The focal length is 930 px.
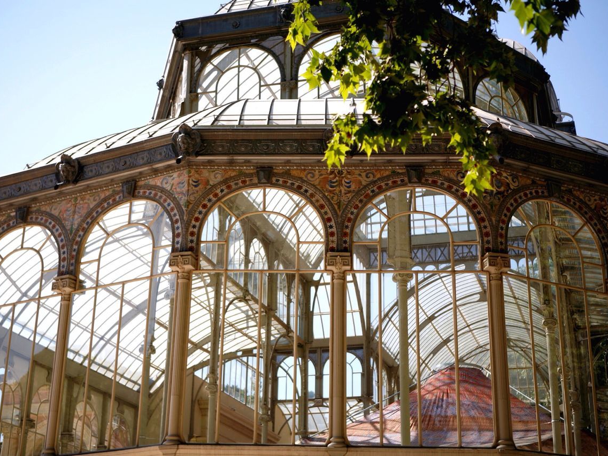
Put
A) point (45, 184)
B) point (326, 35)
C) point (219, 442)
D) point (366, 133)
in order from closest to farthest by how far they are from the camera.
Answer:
point (366, 133) → point (219, 442) → point (45, 184) → point (326, 35)

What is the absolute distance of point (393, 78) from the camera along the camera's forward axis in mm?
14986

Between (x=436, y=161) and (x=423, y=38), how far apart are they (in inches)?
266

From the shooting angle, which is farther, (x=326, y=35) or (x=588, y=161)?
(x=326, y=35)

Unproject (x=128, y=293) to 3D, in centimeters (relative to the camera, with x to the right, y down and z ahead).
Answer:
(-408, 152, 2153)

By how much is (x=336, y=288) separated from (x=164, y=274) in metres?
3.95

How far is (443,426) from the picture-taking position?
20.6 metres

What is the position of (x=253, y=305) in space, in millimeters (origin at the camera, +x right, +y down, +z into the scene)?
(-1222, 1884, 22483)

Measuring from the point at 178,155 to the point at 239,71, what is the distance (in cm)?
659

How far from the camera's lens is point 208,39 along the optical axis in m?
28.0

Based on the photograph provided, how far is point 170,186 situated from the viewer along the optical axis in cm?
2178

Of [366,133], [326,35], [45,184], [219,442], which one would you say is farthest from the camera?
[326,35]

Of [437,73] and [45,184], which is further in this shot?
[45,184]

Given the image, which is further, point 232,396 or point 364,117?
point 232,396

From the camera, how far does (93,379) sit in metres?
21.1

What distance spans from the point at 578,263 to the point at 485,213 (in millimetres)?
2906

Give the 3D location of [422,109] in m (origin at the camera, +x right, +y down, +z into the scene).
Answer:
(1.89, -1.89, 14.82)

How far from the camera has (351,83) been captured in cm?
1578

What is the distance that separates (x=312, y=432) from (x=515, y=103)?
465 inches

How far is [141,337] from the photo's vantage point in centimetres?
2107

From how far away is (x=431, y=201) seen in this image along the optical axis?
21.6 m

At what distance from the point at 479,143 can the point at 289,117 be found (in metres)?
8.44

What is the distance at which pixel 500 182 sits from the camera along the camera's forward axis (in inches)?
851
